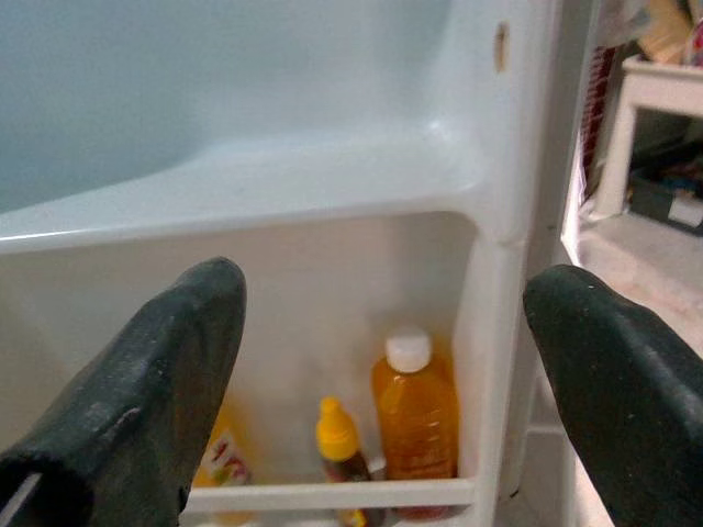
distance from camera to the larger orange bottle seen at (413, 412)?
Around 0.315m.
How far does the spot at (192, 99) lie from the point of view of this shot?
Close to 0.224m.
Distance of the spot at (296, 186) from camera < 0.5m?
Yes.
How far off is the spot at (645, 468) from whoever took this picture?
Estimated at 0.064m.
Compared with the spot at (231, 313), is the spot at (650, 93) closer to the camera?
No.
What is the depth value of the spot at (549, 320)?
I'd estimate 0.091m.
